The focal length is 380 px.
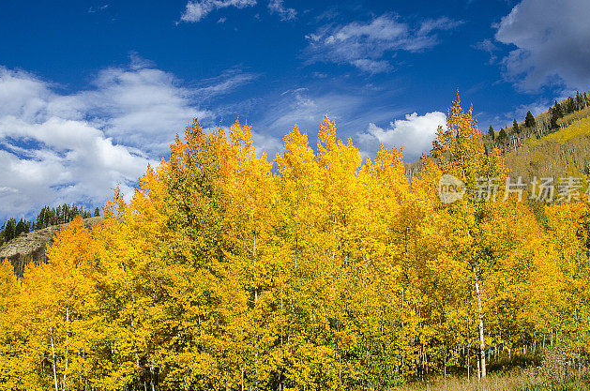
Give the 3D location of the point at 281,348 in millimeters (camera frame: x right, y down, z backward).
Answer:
(-592, 6534, -16244)

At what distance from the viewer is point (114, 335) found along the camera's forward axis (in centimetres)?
1968

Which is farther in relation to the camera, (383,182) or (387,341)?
(383,182)

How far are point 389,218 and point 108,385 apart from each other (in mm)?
17946

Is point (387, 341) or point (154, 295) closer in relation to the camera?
point (387, 341)

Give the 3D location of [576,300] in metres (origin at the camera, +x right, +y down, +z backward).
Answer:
(17.79, 6.66, -25.31)

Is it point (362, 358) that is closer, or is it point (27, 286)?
point (362, 358)

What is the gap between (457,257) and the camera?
1845 cm

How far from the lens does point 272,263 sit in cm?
1603

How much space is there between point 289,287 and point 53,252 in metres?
22.5

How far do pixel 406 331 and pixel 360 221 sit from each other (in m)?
5.59

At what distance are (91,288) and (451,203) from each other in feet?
74.3

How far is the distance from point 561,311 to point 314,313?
19591 millimetres

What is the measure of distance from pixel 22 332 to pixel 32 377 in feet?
12.4

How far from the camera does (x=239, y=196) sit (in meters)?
18.0

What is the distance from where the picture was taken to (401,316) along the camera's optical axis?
18349 millimetres

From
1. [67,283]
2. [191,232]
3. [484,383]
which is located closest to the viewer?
[484,383]

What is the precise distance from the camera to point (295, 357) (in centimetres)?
1570

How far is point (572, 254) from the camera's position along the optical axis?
32359 millimetres

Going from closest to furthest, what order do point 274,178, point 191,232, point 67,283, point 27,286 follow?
1. point 191,232
2. point 274,178
3. point 67,283
4. point 27,286

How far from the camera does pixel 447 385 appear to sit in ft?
54.4

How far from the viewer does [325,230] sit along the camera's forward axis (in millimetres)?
19976

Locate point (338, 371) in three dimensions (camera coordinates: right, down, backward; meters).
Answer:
(1.73, 7.22, -15.74)
